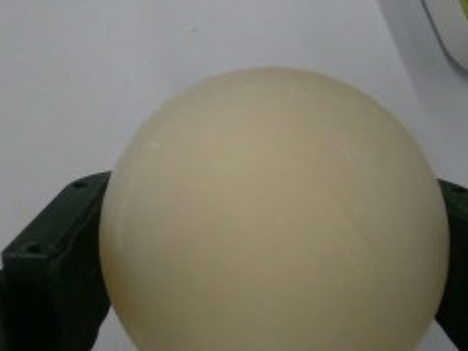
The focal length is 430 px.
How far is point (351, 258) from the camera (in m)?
0.070
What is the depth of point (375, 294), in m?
0.070
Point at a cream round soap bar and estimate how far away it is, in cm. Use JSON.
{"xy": [274, 221], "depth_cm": 6.9}
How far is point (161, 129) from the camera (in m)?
0.076
